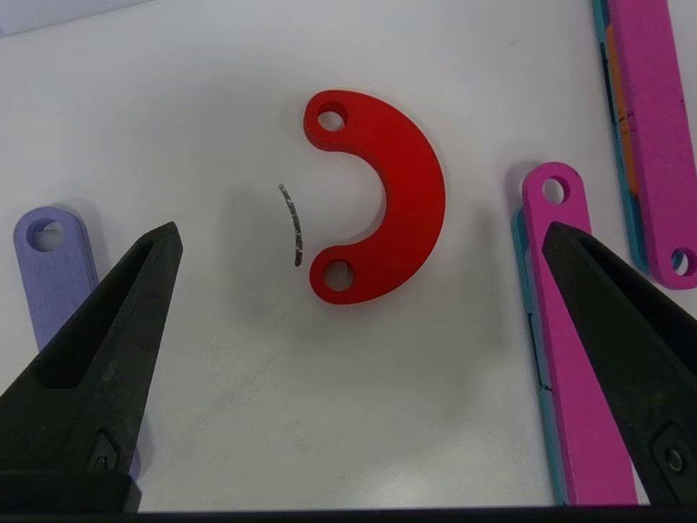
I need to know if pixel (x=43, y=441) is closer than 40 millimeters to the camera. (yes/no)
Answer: No.
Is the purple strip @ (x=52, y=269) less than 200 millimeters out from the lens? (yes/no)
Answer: Yes.
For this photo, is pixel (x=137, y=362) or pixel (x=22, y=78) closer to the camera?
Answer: pixel (x=137, y=362)
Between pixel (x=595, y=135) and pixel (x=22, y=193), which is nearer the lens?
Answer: pixel (x=22, y=193)
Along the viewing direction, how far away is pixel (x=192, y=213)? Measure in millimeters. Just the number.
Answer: 149
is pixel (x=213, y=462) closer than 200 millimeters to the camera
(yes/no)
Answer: Yes.
